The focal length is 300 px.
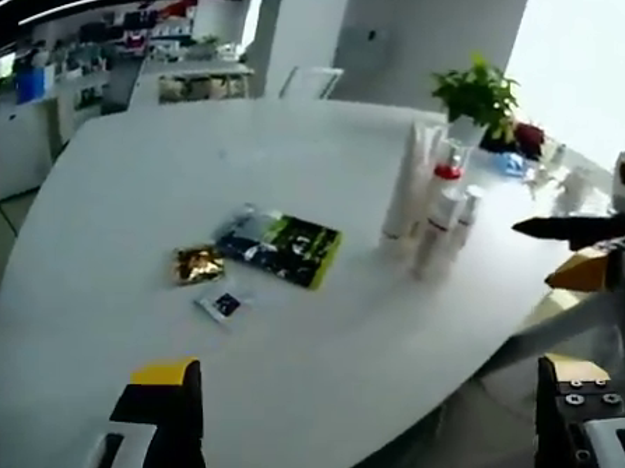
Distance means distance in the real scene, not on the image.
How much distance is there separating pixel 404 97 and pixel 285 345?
295.4 cm

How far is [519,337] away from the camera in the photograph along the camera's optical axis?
0.28 m

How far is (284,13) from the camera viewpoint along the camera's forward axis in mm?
2123

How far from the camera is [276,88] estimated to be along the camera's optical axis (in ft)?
8.58

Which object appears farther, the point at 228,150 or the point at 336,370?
the point at 228,150

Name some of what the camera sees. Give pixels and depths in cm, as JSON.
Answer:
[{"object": "tube", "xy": [407, 179], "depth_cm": 32.2}]

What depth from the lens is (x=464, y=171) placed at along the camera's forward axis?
2.463 ft

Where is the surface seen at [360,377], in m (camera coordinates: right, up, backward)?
(0.039, -0.129, -0.241)

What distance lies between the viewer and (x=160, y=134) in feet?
2.21

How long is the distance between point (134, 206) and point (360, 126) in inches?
29.95

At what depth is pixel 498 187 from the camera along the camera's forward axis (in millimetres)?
697

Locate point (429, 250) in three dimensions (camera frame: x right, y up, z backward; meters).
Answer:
(0.138, -0.020, -0.329)

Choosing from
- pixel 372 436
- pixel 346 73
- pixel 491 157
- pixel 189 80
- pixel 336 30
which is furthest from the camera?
pixel 189 80

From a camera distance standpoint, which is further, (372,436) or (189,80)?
(189,80)

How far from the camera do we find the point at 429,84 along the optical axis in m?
2.38

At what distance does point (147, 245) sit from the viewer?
347 mm

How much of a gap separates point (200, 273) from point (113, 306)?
4.43 inches

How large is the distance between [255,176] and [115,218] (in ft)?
0.86
